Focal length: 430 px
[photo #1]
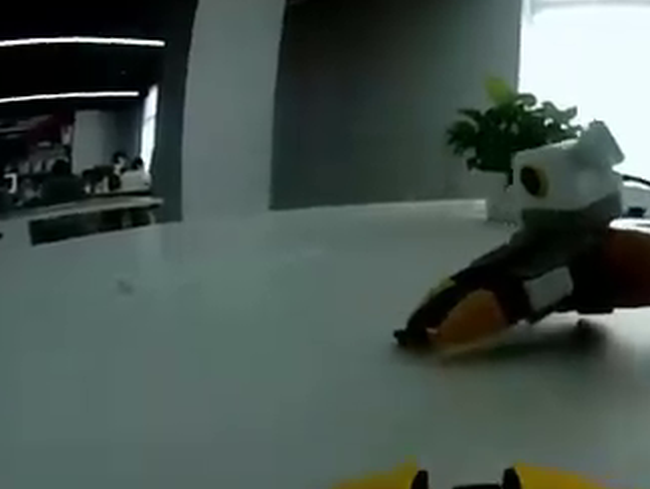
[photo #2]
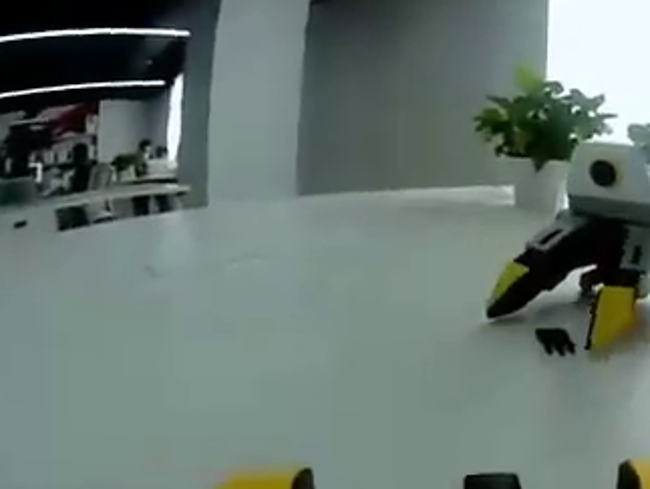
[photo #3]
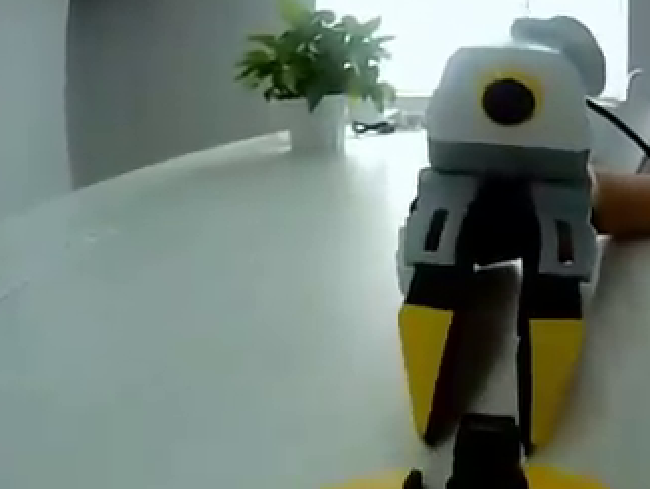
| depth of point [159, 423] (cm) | 15.8 |
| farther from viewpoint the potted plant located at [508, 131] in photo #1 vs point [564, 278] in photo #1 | potted plant located at [508, 131] in photo #1 |
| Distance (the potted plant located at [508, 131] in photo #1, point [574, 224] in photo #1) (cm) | 79.1 |
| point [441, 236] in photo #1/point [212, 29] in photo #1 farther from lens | point [212, 29] in photo #1 |
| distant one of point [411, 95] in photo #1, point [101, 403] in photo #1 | point [411, 95] in photo #1 |
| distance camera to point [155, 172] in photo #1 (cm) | 315.9 |
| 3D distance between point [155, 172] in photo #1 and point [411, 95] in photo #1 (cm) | 201.1 |
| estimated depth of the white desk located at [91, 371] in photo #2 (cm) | 22.1 |
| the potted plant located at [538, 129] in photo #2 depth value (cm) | 90.2 |
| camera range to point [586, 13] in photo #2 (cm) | 197.0 |
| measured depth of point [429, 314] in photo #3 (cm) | 15.1 |
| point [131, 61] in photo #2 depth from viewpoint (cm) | 481.2 |
